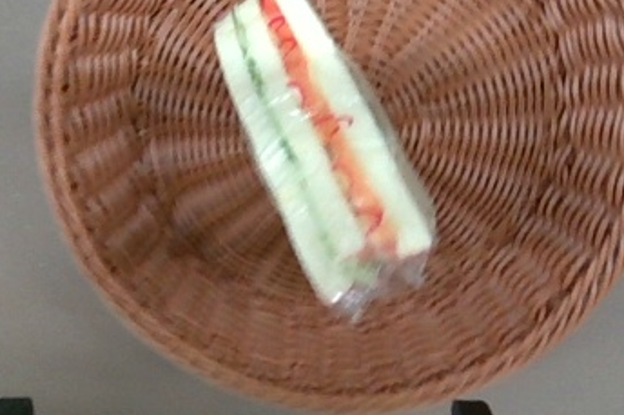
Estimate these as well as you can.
Operator: the sandwich at (323, 160) how wide
No need to be exact. Say it as you would aloud.
Robot: Fifty-five millimetres.
Operator: What distance is the sandwich at (323, 160) from the camera at? No need to be exact. Say it as you would aloud.
Robot: Two hundred seventy-nine millimetres.
